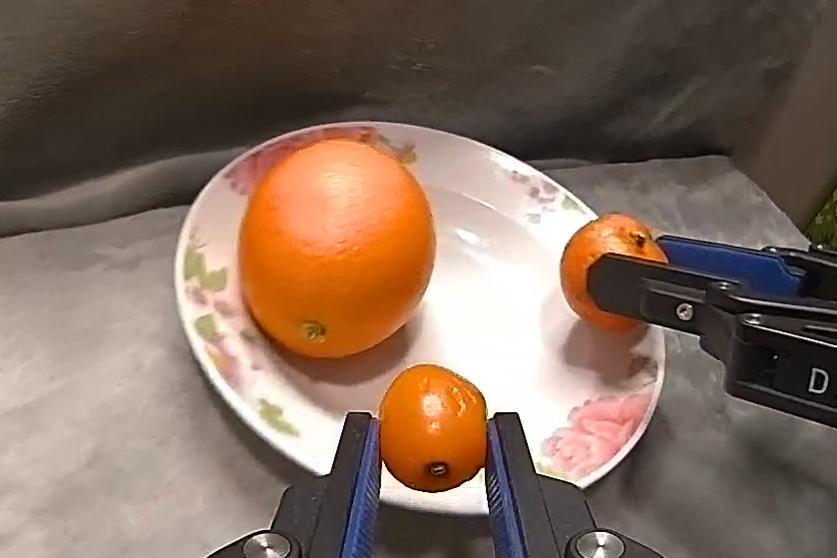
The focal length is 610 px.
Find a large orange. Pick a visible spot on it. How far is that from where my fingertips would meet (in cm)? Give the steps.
Where the fingertips would meet: pixel (432, 433), depth ≈ 13.1 cm
Large orange: pixel (336, 229), depth ≈ 17.3 cm
Ahead = object depth − fingertip depth = 17.3 − 13.1 = 4.2 cm
Right of the fingertips ≈ -2.7 cm
Down from the fingertips ≈ -4.8 cm
Total distance = √(ahead² + right² + down²) = √(4.2² + (-2.7)² + (-4.8)²) = 6.9 cm
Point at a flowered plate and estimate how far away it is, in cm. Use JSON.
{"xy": [492, 318], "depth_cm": 24.0}
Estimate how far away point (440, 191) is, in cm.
26.9
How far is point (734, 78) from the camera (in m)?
0.374
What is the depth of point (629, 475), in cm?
20.8
